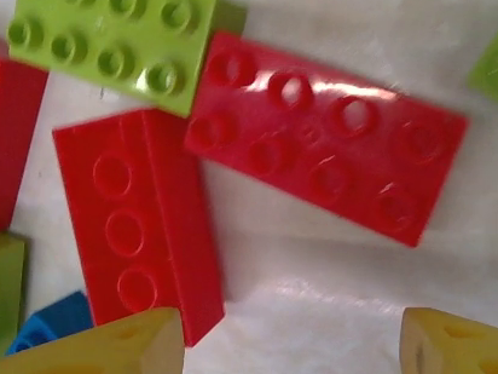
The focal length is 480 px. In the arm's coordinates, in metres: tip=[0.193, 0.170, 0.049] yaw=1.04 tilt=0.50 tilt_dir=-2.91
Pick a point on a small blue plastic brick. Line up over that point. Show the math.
Small blue plastic brick: at (67, 316)
Going straight down, the gripper lands at: (343, 265)
Offset right in the image ≈ -0.089 m
Offset up in the image ≈ -0.023 m
Image right, in the arm's axes = (cos(yaw), sin(yaw)) = (cos(1.04), sin(1.04)) = (0.506, 0.862)
Image up, in the arm's axes = (-sin(yaw), cos(yaw)) = (-0.862, 0.506)
Move = offset right * image right + offset up * image up = -0.089 * (0.506, 0.862) + (-0.023) * (-0.862, 0.506) = (-0.025, -0.088) m
New position = tip + move = (0.193, 0.170) + (-0.025, -0.088) = (0.168, 0.082) m
Distance to move = sqrt((-0.025)^2 + (-0.088)^2) = 0.091 m
Already lined up (within 0.02 m)? 0.091 >= 0.02, so no
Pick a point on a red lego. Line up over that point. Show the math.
Red lego: at (354, 147)
Going straight down, the gripper lands at: (343, 265)
Offset right in the image ≈ 0.008 m
Offset up in the image ≈ 0.035 m
Image right, in the arm's axes = (cos(yaw), sin(yaw)) = (cos(1.04), sin(1.04)) = (0.506, 0.862)
Image up, in the arm's axes = (-sin(yaw), cos(yaw)) = (-0.862, 0.506)
Move = offset right * image right + offset up * image up = 0.008 * (0.506, 0.862) + 0.035 * (-0.862, 0.506) = (-0.026, 0.025) m
New position = tip + move = (0.193, 0.170) + (-0.026, 0.025) = (0.167, 0.195) m
Distance to move = sqrt((-0.026)^2 + 0.025^2) = 0.036 m
Already lined up (within 0.02 m)? 0.036 >= 0.02, so no
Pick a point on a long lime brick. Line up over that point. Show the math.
Long lime brick: at (121, 30)
Going straight down, the gripper lands at: (343, 265)
Offset right in the image ≈ -0.055 m
Offset up in the image ≈ 0.064 m
Image right, in the arm's axes = (cos(yaw), sin(yaw)) = (cos(1.04), sin(1.04)) = (0.506, 0.862)
Image up, in the arm's axes = (-sin(yaw), cos(yaw)) = (-0.862, 0.506)
Move = offset right * image right + offset up * image up = -0.055 * (0.506, 0.862) + 0.064 * (-0.862, 0.506) = (-0.083, -0.015) m
New position = tip + move = (0.193, 0.170) + (-0.083, -0.015) = (0.110, 0.155) m
Distance to move = sqrt((-0.083)^2 + (-0.015)^2) = 0.084 m
Already lined up (within 0.02 m)? 0.084 >= 0.02, so no
